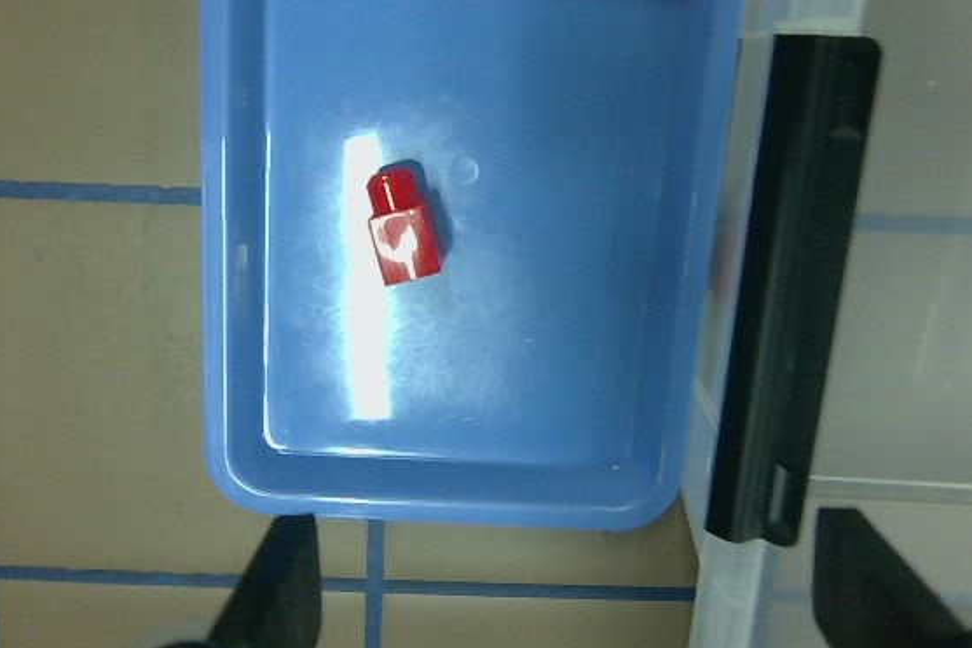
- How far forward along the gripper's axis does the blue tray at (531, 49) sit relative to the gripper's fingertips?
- Estimated 11.0 in.
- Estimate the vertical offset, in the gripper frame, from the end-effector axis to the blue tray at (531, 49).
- Go 4.9 in up.
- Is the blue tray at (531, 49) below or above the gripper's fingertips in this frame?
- The blue tray at (531, 49) appears above the gripper's fingertips in the frame.
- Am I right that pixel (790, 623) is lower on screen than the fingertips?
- Yes.
